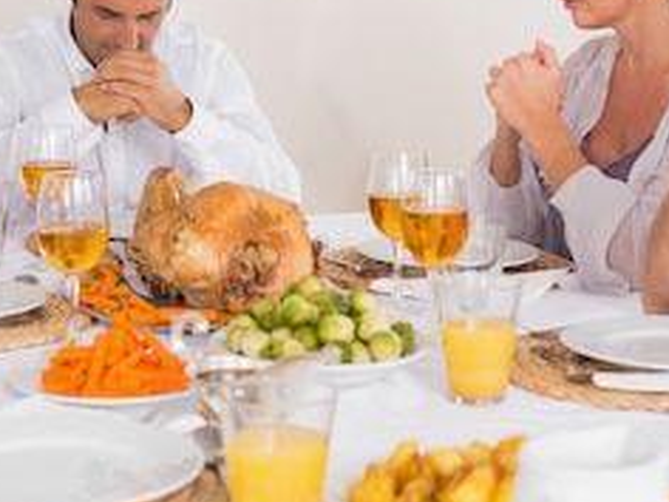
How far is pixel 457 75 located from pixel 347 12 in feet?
1.10

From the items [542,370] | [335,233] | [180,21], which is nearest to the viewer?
[542,370]

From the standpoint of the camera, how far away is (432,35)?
3930 mm

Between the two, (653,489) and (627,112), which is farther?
(627,112)

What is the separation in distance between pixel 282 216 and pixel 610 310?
1.61 feet

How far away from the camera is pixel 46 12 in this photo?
3.59 metres

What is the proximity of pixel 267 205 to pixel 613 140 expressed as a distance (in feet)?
3.40

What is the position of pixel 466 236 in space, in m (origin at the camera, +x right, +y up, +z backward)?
(0.16, 0.02, -1.91)

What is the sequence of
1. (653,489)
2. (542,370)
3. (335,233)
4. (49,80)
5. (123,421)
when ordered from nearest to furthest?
(653,489) < (123,421) < (542,370) < (335,233) < (49,80)

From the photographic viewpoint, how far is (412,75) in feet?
12.9

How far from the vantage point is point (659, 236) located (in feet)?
6.84

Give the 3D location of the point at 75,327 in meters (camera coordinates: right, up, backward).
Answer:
(-0.28, -0.08, -1.72)

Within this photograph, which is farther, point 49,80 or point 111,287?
point 49,80

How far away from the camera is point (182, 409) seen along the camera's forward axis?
5.14 ft

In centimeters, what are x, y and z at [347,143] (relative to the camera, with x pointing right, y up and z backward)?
(3, 27, -394)

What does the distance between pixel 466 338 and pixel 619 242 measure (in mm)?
779

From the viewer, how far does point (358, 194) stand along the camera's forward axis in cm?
396

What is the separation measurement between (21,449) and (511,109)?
1316 mm

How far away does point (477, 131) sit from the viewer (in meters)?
4.03

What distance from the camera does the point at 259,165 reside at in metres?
2.97

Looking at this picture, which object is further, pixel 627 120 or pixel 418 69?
pixel 418 69

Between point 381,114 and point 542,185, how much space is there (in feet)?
4.23

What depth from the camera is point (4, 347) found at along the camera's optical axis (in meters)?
1.81
